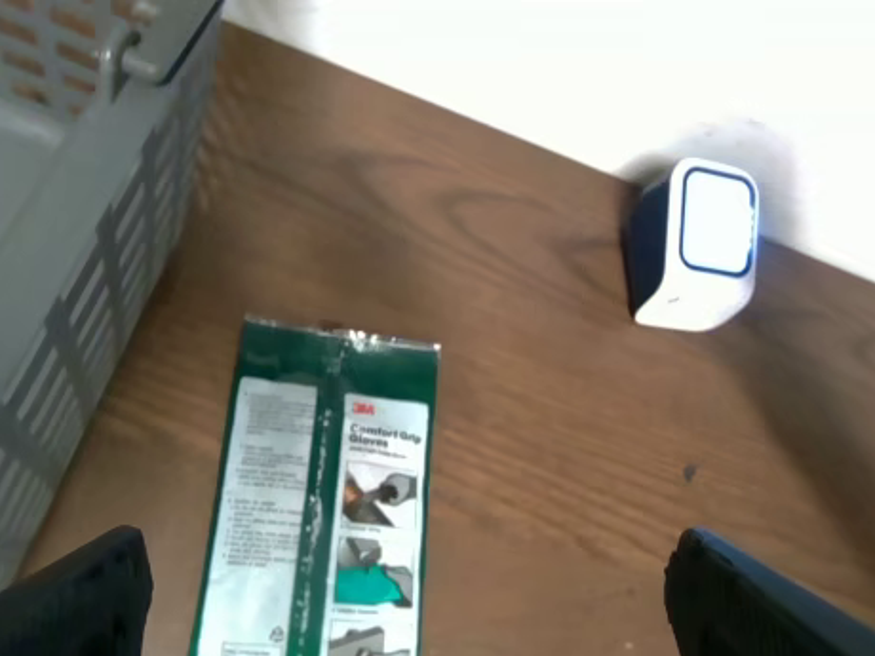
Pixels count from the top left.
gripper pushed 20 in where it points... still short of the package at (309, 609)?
No
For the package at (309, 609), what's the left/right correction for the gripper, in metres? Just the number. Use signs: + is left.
+0.059
